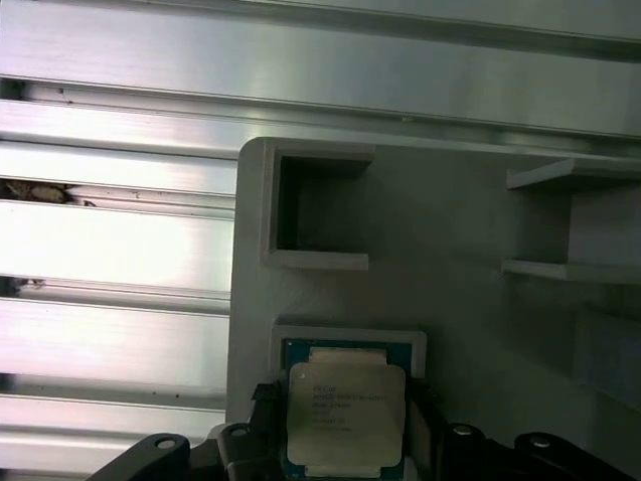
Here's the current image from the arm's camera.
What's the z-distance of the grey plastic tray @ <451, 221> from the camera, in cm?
15.7 centimetres
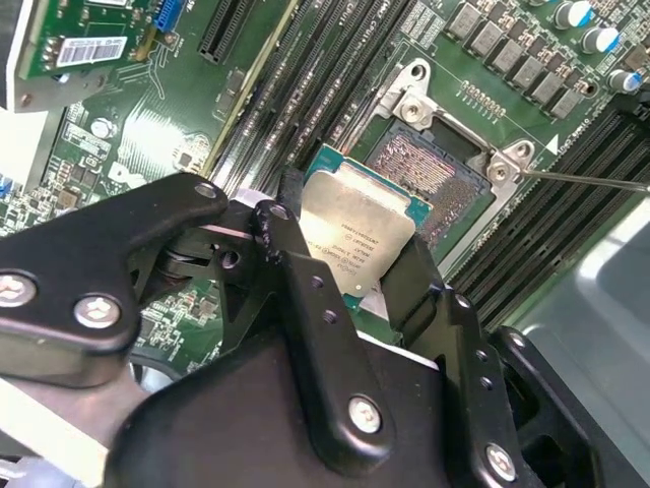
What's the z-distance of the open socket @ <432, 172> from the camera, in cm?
16.8 centimetres
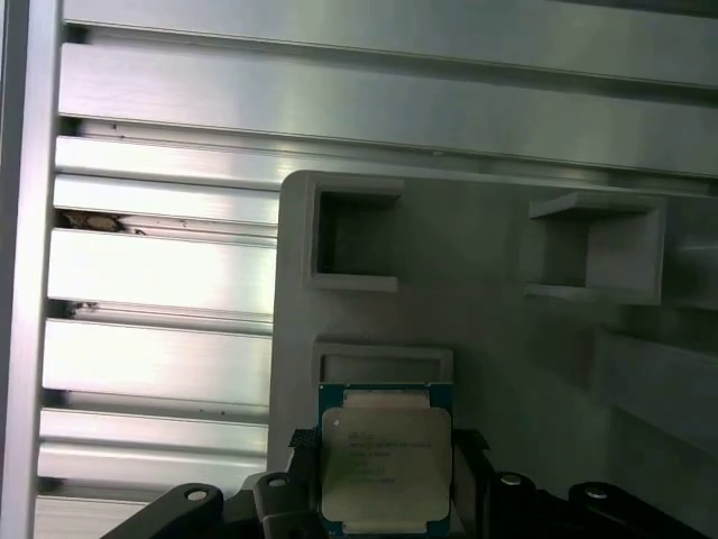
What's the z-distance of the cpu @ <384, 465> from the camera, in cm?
13.9 centimetres
